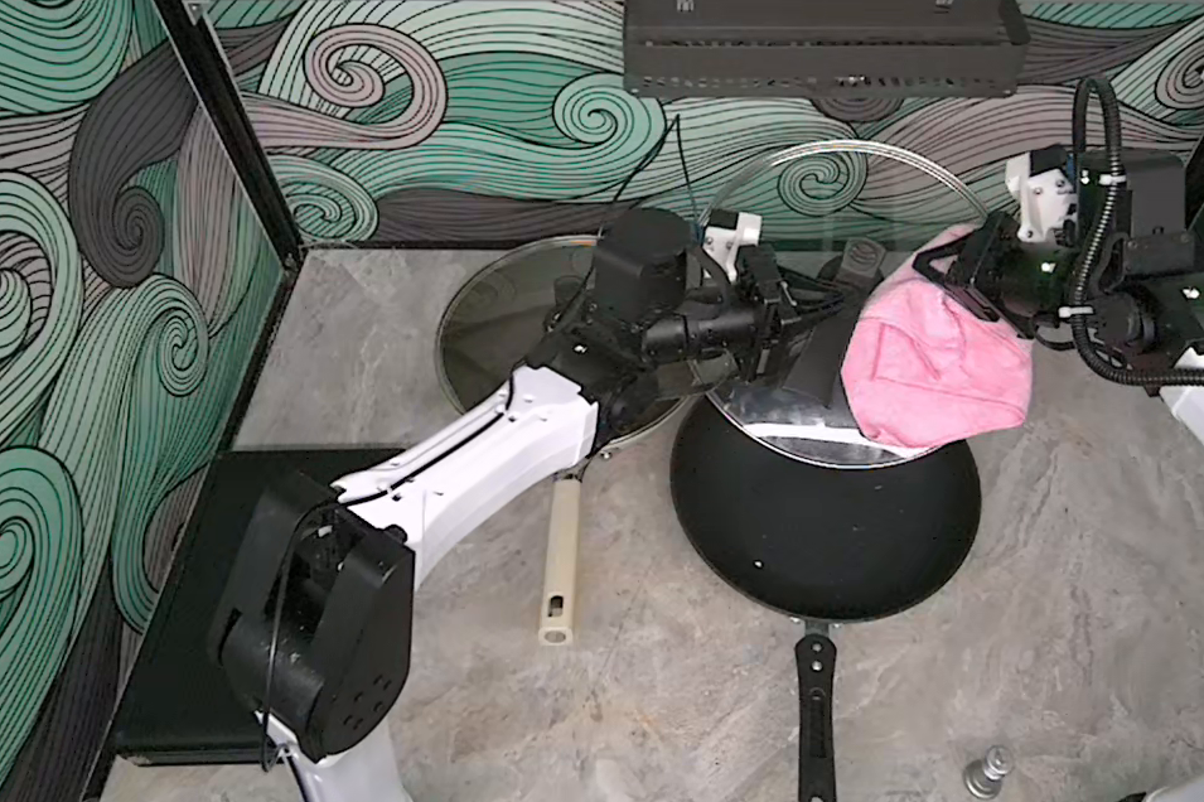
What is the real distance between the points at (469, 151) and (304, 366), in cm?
33.8
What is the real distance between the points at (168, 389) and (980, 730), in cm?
89.9
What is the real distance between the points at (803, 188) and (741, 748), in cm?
69.1
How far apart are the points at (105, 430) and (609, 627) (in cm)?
52.8
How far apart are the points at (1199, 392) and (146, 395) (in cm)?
96.2
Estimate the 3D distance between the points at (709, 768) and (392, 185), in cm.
79.4
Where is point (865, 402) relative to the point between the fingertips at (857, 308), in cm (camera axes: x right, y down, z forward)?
1.0, 8.0, 2.0
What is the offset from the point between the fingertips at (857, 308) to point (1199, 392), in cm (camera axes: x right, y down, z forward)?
15.5, 5.2, -22.4
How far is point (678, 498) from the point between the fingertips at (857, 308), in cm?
28.1
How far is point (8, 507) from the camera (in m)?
0.766
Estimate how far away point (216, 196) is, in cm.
109.8
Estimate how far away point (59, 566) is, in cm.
82.8
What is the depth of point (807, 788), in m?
0.706
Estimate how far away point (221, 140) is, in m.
1.106
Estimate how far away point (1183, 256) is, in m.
0.601
